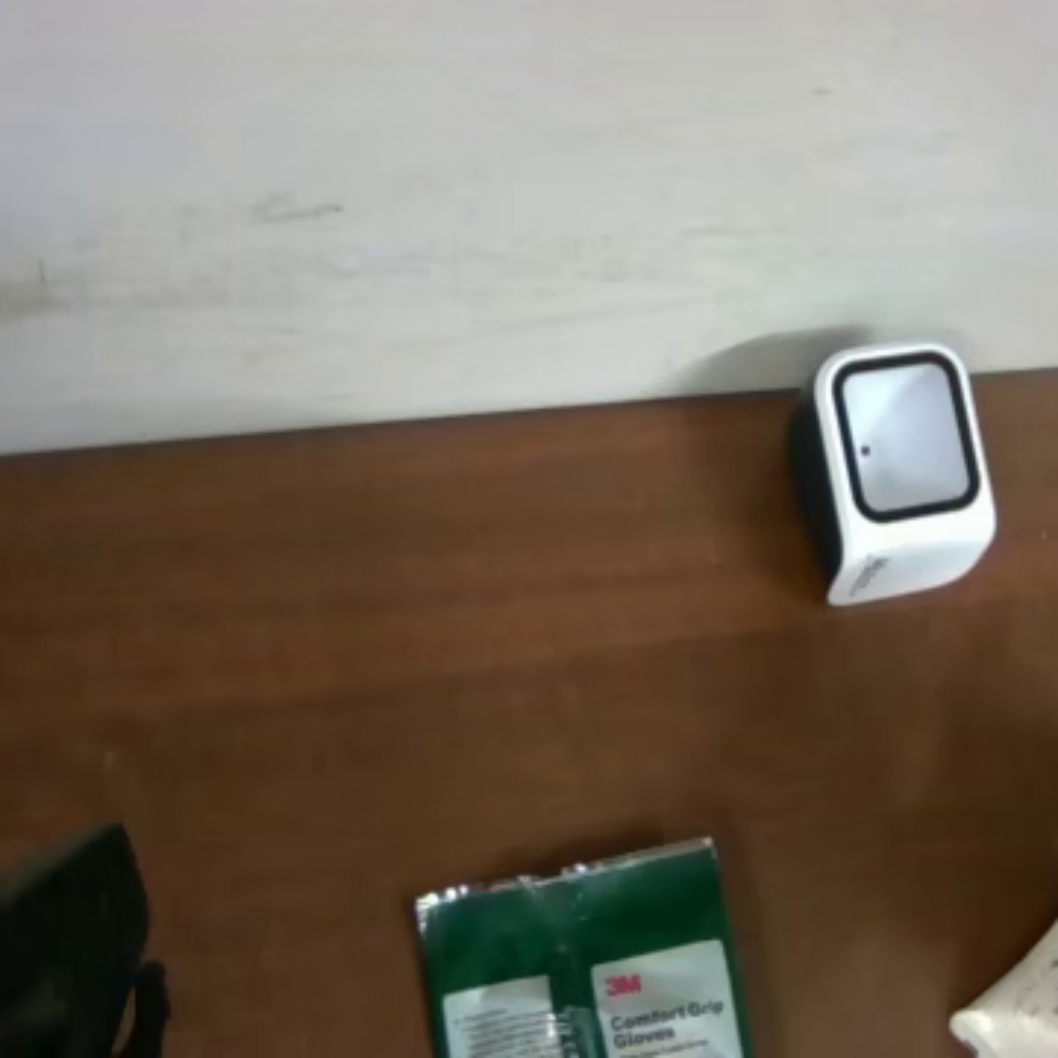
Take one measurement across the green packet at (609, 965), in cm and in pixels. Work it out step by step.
Real span ≈ 14.0 cm
Endpoints: (430, 994), (732, 946)
Span in pixels = √((732 − 430)² + (994 − 946)²) = 306 px
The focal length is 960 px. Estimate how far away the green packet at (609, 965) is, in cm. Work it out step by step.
Distance from the camera = focal length × real span / span in pixels = 960 × 14.0 / 306 = 43.9 cm
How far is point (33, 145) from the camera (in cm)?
33.6
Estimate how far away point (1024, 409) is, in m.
0.611
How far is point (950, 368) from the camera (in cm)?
50.8
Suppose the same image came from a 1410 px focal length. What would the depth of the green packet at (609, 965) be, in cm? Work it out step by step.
Distance from the camera = focal length × real span / span in pixels = 1410 × 14.0 / 306 = 64.5 cm
